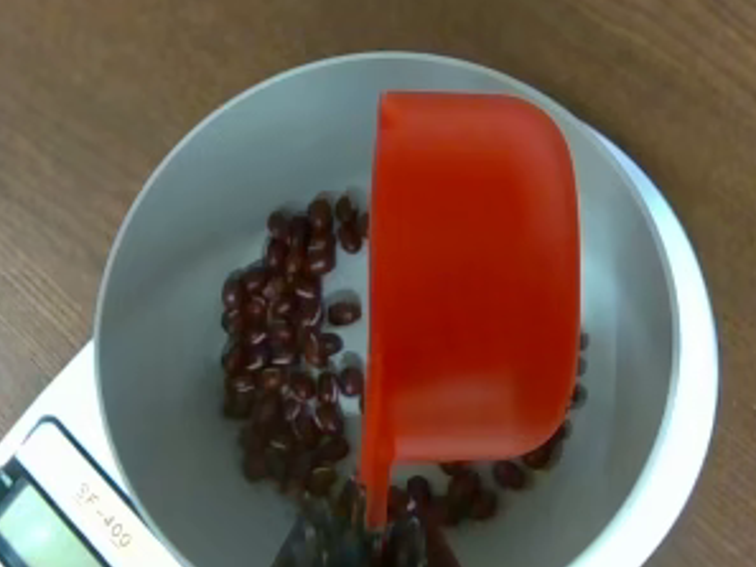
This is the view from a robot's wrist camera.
From one end to the other, the scoop is roughly 0.048 m.
The scoop is roughly 0.025 m across.
